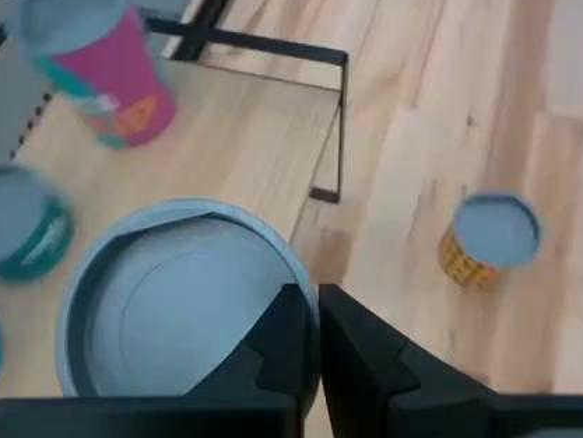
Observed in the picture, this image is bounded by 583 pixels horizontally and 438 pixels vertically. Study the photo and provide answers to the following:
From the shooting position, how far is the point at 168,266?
117 millimetres

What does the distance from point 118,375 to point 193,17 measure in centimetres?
50.4

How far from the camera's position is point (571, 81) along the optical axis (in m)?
0.468

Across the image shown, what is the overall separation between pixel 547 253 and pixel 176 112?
324 millimetres

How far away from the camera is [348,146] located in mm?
451

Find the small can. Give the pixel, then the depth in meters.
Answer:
(172, 314), 0.116 meters

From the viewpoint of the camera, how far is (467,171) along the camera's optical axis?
43.1cm

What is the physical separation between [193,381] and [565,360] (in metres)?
0.345

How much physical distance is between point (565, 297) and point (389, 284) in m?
0.141

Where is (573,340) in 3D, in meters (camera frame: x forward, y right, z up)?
(0.361, 0.220, -0.095)

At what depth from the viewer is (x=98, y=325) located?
4.56 inches

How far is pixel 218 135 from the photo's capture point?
28.8cm

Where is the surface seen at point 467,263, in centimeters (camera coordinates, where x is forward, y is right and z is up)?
(35.3, 13.4, -3.4)

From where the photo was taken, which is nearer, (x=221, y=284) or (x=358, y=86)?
(x=221, y=284)

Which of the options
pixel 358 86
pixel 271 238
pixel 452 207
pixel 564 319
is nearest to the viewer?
pixel 271 238

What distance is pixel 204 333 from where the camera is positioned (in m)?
0.114

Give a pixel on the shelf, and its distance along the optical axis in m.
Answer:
(264,125), 0.289 m

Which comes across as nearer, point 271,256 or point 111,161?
point 271,256

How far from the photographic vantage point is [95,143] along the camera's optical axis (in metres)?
0.292
